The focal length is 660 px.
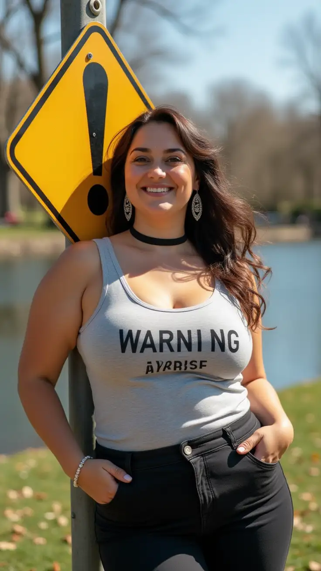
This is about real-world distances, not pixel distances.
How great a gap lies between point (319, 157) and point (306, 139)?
6.42ft

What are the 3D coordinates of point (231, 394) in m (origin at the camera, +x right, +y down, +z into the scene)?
(0.25, 0.38, 2.32)

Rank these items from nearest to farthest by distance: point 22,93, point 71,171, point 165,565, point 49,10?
point 165,565, point 71,171, point 49,10, point 22,93

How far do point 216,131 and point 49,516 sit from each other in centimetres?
5947

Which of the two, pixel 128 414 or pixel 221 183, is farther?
pixel 221 183

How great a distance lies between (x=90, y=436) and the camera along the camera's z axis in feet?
8.03

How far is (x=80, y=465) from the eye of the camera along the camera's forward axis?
7.19 feet

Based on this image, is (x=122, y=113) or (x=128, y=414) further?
(x=122, y=113)

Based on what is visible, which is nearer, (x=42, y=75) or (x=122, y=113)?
(x=122, y=113)

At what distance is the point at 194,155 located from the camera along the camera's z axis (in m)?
2.52

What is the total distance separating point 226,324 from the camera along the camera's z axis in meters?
2.29

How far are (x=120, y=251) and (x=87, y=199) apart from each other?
0.91ft

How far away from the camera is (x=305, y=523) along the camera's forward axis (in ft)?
14.5

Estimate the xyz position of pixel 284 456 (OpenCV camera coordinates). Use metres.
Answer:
(1.08, 1.48, 5.75)

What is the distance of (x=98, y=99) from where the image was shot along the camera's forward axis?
2504mm

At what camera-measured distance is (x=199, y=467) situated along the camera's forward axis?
7.00 feet

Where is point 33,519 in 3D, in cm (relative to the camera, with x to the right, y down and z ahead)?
(-86, 159, 450)

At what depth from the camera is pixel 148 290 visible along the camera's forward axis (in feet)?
7.50

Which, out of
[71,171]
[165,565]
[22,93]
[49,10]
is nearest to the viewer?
[165,565]

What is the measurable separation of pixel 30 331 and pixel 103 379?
29 centimetres

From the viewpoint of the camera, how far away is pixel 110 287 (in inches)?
87.2

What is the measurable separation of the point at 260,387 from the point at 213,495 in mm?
559

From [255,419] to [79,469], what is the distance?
678 mm
